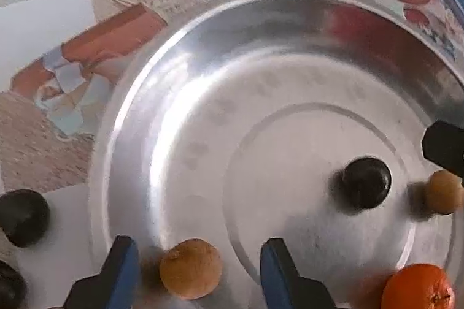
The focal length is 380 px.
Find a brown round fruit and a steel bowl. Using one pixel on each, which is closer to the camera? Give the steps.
Brown round fruit: at (193, 265), depth ≈ 14.8 cm
Steel bowl: at (231, 129), depth ≈ 19.4 cm
Compare the depths: 14.8 < 19.4
Closer: brown round fruit
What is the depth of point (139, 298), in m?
0.139
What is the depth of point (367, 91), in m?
0.212
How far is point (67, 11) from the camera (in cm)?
20.7
